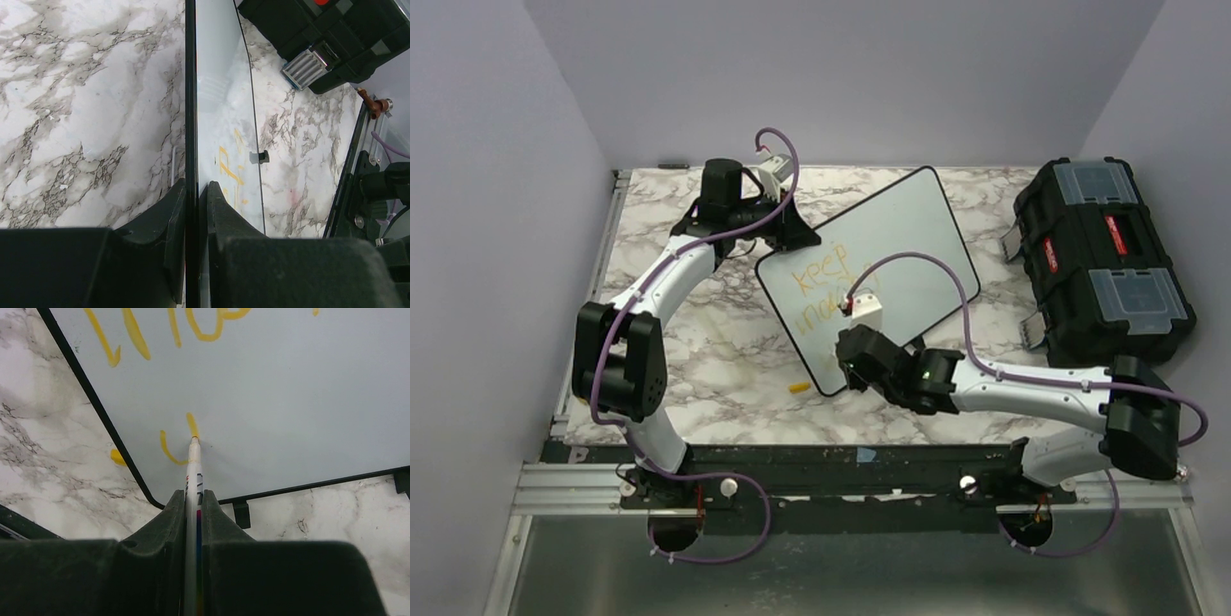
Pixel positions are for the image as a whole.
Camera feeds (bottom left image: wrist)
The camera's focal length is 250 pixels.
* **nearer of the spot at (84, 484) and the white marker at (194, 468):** The white marker at (194, 468).
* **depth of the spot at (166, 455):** 0.192 m.
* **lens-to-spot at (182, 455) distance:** 0.193 m.
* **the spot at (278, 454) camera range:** 0.195 m.
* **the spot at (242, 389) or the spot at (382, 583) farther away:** The spot at (382, 583).
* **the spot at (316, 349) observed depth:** 0.145 m.
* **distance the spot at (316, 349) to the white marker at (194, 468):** 0.100 m.
